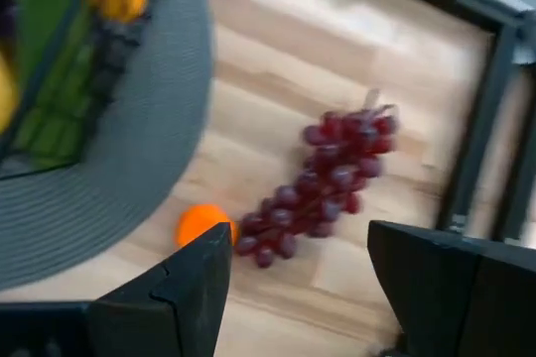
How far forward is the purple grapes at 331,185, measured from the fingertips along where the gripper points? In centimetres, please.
12.8 centimetres.

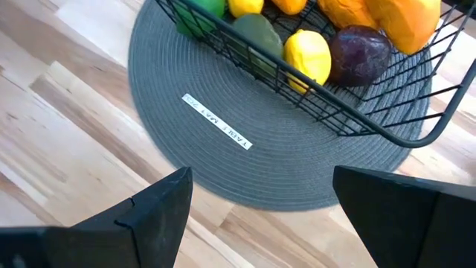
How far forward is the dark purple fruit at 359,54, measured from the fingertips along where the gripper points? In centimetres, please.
15.7 centimetres.

